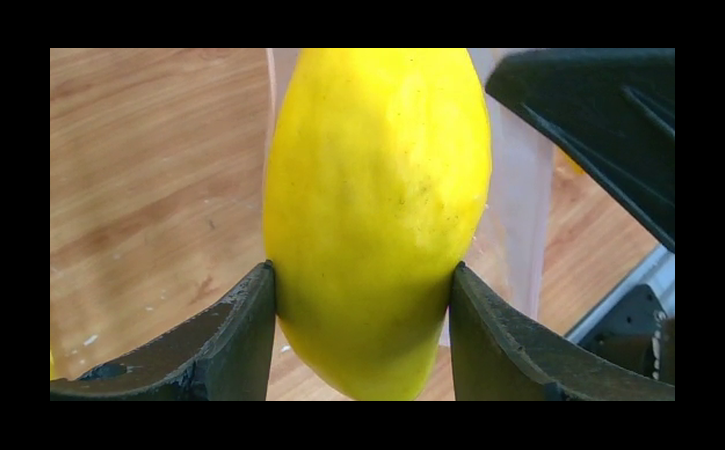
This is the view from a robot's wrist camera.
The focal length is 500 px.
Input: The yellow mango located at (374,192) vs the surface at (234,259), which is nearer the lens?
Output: The yellow mango located at (374,192).
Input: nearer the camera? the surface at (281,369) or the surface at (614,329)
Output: The surface at (281,369).
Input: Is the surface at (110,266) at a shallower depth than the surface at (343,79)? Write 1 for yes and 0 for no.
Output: 0
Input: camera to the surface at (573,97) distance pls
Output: ~5.4 inches.
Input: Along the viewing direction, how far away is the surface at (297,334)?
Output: ~5.8 inches.
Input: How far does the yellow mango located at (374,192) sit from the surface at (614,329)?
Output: ~17.5 inches.
